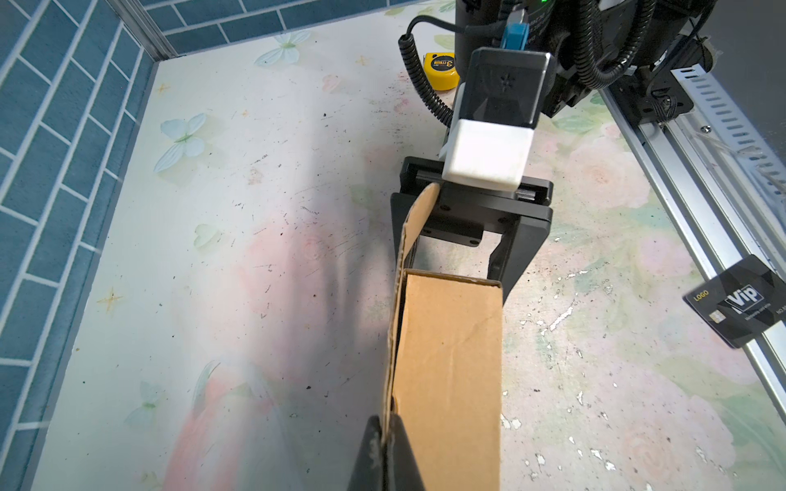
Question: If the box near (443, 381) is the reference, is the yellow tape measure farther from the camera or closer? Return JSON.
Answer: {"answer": "farther"}

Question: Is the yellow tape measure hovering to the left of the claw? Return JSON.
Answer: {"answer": false}

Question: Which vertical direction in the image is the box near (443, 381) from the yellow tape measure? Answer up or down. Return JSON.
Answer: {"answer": "down"}

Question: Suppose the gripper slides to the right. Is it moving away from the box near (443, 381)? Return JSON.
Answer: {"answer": false}

